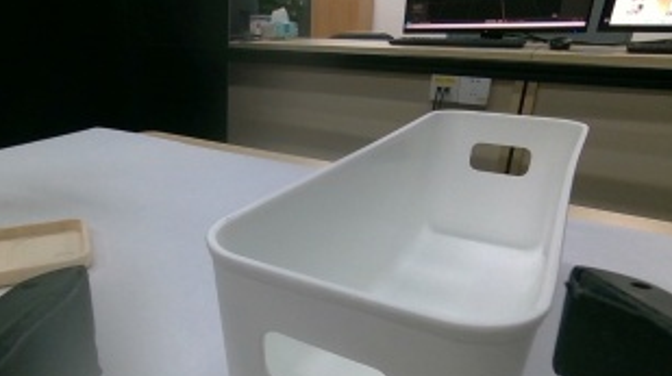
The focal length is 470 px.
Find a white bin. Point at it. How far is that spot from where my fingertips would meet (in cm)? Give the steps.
Where the fingertips would meet: at (317, 276), depth ~ 11.2 cm
White bin: at (388, 266), depth ~ 31.4 cm
Forward = object depth - fingertip depth = 31.4 - 11.2 = 20.2 cm
Right of the fingertips ~ 6.3 cm
Down from the fingertips ~ 0.5 cm
Total distance = sqrt(forward**2 + right**2 + down**2) = sqrt(20.2**2 + 6.3**2 + 0.5**2) = 21.2 cm
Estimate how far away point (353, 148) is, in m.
1.677
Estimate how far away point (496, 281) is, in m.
0.308
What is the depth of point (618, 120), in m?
1.253
